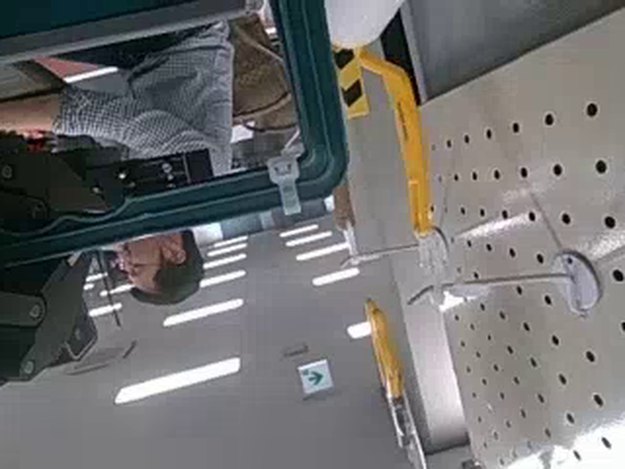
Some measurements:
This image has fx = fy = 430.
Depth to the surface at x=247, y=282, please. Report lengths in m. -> 3.930
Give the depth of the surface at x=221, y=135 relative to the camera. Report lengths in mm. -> 1174
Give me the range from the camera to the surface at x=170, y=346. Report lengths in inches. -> 132.8
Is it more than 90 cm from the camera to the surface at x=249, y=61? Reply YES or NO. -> YES
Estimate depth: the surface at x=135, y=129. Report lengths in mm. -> 929
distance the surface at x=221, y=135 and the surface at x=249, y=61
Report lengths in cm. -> 54.8
